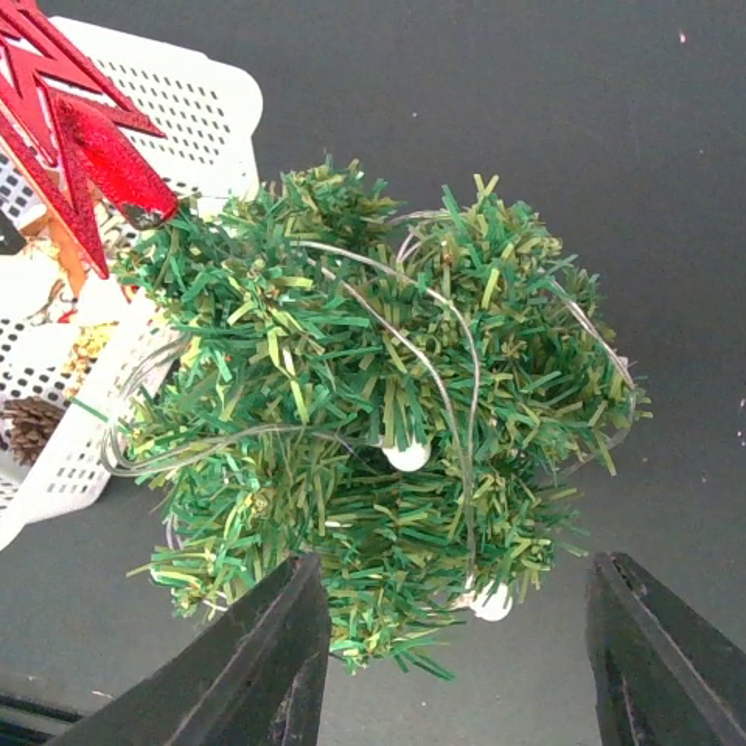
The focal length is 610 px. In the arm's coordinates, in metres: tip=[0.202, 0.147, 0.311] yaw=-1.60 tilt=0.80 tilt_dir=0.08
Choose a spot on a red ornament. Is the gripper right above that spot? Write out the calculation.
Red ornament: at (30, 112)
Where the gripper would land: (491, 588)
Offset right in the picture ≈ -0.072 m
Offset up in the picture ≈ 0.078 m
Picture right, in the arm's axes = (cos(yaw), sin(yaw)) = (cos(-1.60), sin(-1.60)) = (-0.029, -1.000)
Picture up, in the arm's axes = (-sin(yaw), cos(yaw)) = (1.000, -0.029)
Move = offset right × picture right + offset up × picture up = -0.072 × (-0.029, -1.000) + 0.078 × (1.000, -0.029) = (0.080, 0.070) m
Goal = tip + move = (0.202, 0.147) + (0.080, 0.070) = (0.282, 0.217) m
Distance to move = √(0.080² + 0.070²) = 0.106 m
Lined up (within 0.02 m)? 0.106 ≥ 0.02, so no
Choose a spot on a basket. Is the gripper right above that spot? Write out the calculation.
Basket: at (202, 101)
Where the gripper would land: (491, 588)
Offset right in the picture ≈ -0.205 m
Offset up in the picture ≈ 0.329 m
Picture right, in the arm's axes = (cos(yaw), sin(yaw)) = (cos(-1.60), sin(-1.60)) = (-0.029, -1.000)
Picture up, in the arm's axes = (-sin(yaw), cos(yaw)) = (1.000, -0.029)
Move = offset right × picture right + offset up × picture up = -0.205 × (-0.029, -1.000) + 0.329 × (1.000, -0.029) = (0.335, 0.195) m
Goal = tip + move = (0.202, 0.147) + (0.335, 0.195) = (0.537, 0.342) m
Distance to move = √(0.335² + 0.195²) = 0.388 m
Lined up (within 0.02 m)? 0.388 ≥ 0.02, so no
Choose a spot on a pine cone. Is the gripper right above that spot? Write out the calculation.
Pine cone: at (33, 418)
Where the gripper would land: (491, 588)
Offset right in the picture ≈ -0.325 m
Offset up in the picture ≈ 0.110 m
Picture right, in the arm's axes = (cos(yaw), sin(yaw)) = (cos(-1.60), sin(-1.60)) = (-0.029, -1.000)
Picture up, in the arm's axes = (-sin(yaw), cos(yaw)) = (1.000, -0.029)
Move = offset right × picture right + offset up × picture up = -0.325 × (-0.029, -1.000) + 0.110 × (1.000, -0.029) = (0.119, 0.322) m
Goal = tip + move = (0.202, 0.147) + (0.119, 0.322) = (0.321, 0.469) m
Distance to move = √(0.119² + 0.322²) = 0.343 m
Lined up (within 0.02 m)? 0.343 ≥ 0.02, so no
